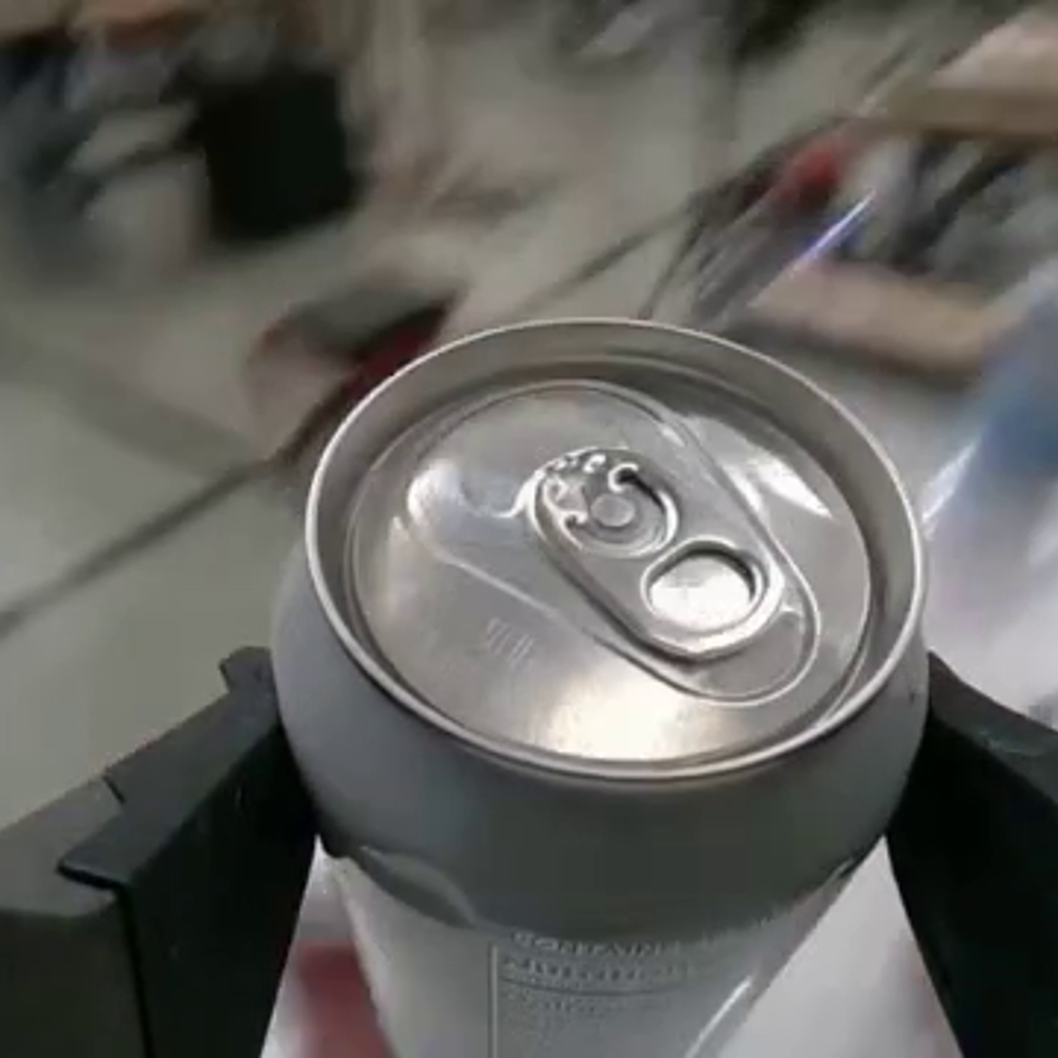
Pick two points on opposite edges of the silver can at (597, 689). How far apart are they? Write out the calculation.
True span ≈ 5.6 cm
Endpoints: (280, 689), (924, 689)
Apparent span = 924 − 280 = 644 px
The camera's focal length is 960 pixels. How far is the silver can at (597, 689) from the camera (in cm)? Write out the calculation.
Depth = focal length × true span ÷ apparent span = 960 × 5.6 ÷ 644 = 8.3 cm
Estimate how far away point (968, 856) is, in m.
0.08
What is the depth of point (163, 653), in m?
1.79
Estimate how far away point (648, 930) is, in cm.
7.6
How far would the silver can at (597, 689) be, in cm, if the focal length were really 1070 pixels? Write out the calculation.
Depth = focal length × true span ÷ apparent span = 1070 × 5.6 ÷ 644 = 9.3 cm
